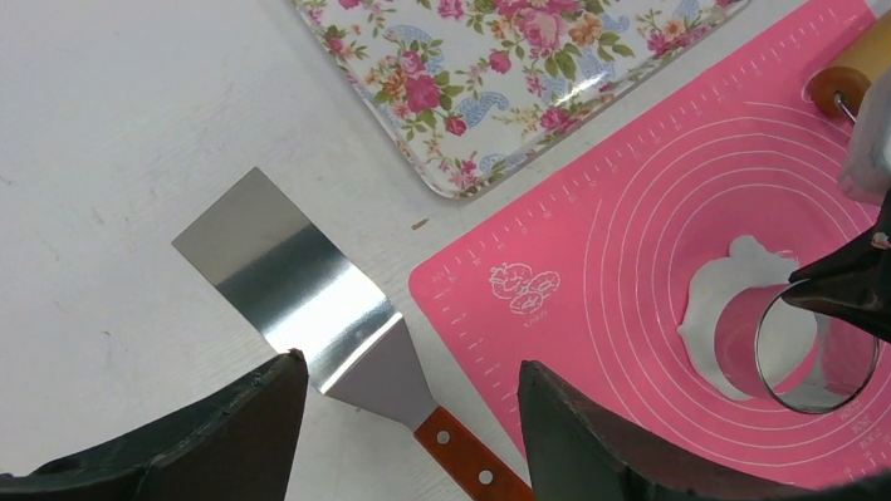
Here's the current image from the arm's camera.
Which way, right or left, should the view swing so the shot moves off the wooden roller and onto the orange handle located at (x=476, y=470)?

left

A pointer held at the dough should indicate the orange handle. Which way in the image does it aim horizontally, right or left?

left

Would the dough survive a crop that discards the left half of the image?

yes

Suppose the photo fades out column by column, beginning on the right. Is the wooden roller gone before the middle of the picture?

yes

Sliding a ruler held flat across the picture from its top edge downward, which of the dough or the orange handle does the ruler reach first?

the dough

